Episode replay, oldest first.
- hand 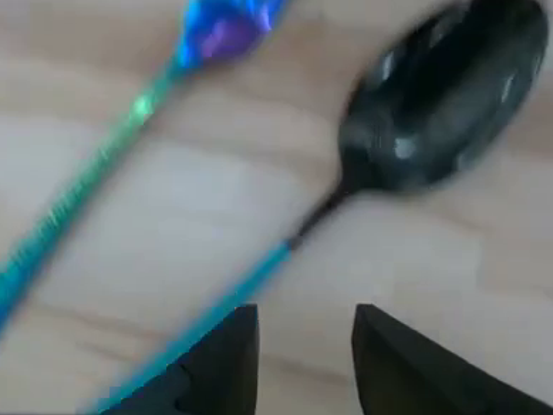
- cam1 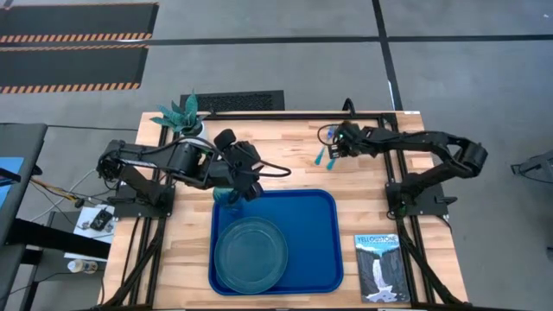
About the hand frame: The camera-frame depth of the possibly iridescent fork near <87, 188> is 0.157 m.
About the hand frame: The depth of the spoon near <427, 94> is 0.131 m.
